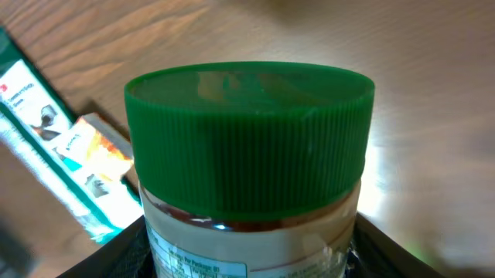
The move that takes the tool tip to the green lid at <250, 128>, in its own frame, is 1 millimetre to the right, 52 millimetres up and 26 millimetres back.
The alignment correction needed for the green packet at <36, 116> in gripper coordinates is 250 millimetres to the left and 29 millimetres down.
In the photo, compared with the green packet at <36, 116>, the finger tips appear lower.
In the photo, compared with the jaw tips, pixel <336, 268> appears lower.
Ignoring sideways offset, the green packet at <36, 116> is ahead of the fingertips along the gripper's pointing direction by 206 millimetres.
